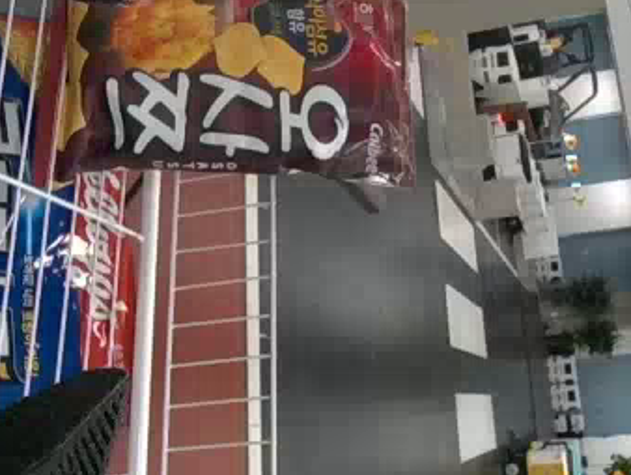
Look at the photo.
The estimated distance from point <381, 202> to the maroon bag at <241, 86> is 1382 mm.
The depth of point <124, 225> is 548 mm.
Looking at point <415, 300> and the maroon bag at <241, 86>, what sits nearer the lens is the maroon bag at <241, 86>.
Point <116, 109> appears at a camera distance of 467 mm.
